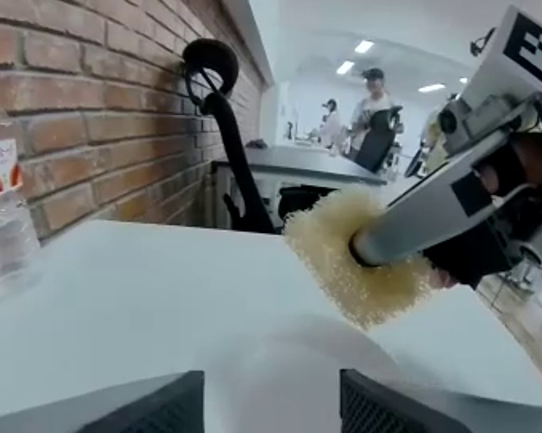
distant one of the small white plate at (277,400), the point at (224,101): point at (224,101)
